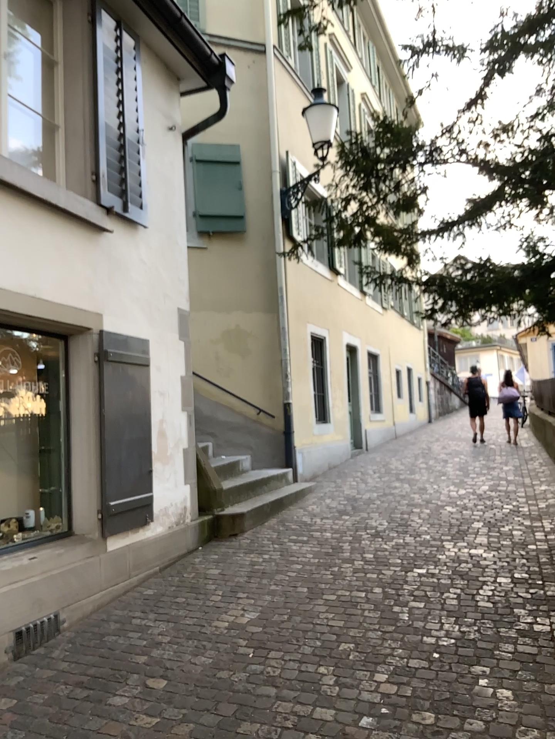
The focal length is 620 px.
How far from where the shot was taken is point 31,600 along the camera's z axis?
11.6 ft

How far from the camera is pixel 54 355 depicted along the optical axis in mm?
4250

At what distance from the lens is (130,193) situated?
4.78 m

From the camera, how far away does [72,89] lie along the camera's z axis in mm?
4520

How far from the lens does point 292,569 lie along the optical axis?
480 cm

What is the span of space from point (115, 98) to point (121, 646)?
3855mm

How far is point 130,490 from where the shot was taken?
4.54 metres

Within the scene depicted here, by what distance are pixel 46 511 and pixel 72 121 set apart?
279cm

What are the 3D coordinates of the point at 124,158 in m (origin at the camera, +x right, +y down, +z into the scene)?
(-1.18, -1.59, 4.75)

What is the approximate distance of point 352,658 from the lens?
3.31 meters

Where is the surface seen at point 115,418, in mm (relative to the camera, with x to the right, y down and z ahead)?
(-1170, 368, 4469)

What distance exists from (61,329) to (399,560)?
121 inches

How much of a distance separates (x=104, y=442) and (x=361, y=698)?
7.89 feet

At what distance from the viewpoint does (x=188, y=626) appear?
378cm

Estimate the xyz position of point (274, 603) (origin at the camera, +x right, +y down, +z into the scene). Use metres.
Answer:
(-0.03, 1.55, 4.10)

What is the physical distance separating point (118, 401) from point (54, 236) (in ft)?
4.02

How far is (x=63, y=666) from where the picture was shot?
3.30 meters
